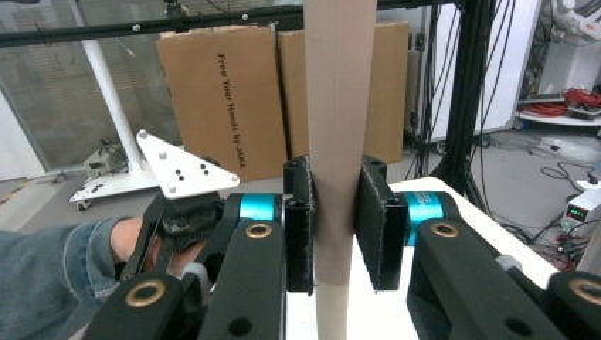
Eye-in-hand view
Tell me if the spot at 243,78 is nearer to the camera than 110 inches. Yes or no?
Yes.
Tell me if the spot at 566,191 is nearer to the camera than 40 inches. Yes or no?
No.
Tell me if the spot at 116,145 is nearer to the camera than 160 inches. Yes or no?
Yes.
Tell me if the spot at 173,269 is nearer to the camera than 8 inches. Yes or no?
No.
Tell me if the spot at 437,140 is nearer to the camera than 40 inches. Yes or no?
No.
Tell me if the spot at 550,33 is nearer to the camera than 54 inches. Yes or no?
No.
